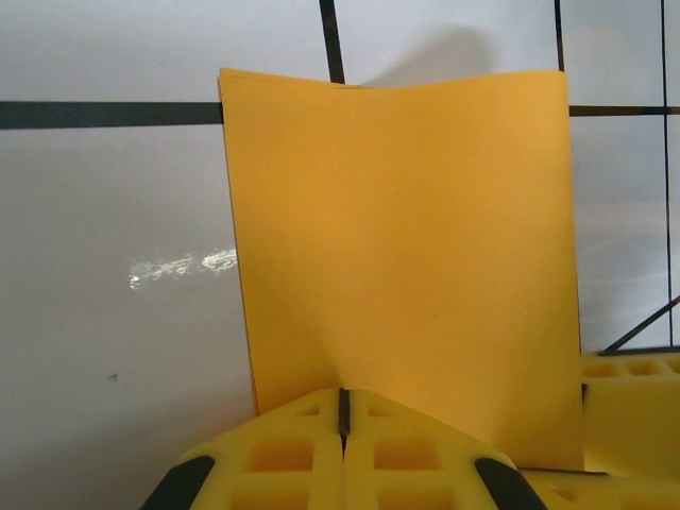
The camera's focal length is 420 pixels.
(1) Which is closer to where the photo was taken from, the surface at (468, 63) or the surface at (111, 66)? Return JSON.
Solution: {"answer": "surface at (111, 66)"}
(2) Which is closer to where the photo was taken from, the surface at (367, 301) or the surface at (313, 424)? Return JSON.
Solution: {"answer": "surface at (313, 424)"}
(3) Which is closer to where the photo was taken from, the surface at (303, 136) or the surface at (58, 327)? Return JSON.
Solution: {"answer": "surface at (58, 327)"}
